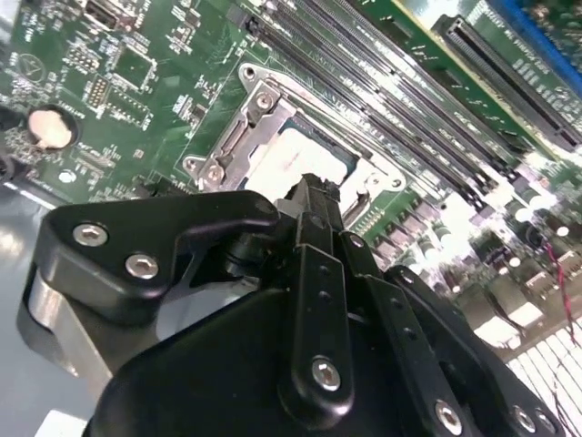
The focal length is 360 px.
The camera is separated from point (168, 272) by 7.1 centimeters.
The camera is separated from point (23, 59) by 16.6 centimeters.
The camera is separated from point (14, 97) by 17.5 centimeters.
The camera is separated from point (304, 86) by 16.8 centimeters.
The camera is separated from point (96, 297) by 6.6 centimeters.
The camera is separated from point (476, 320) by 21.2 centimeters.
